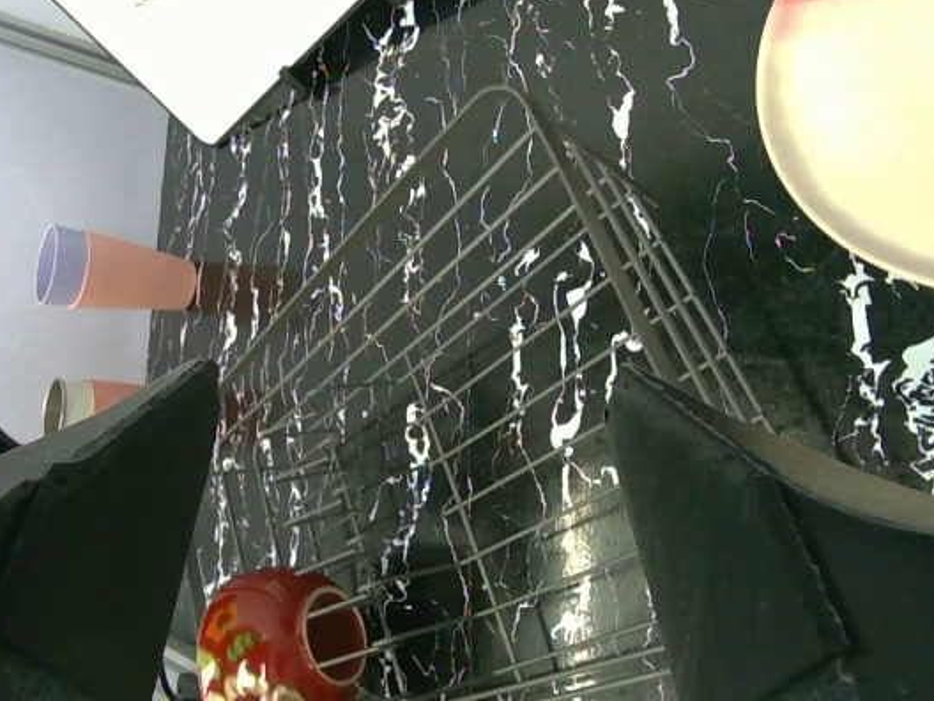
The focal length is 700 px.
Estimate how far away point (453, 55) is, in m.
0.52
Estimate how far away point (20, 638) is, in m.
0.08
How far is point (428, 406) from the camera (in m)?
0.48
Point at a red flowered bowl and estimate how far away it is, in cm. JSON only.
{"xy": [275, 643], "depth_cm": 41.2}
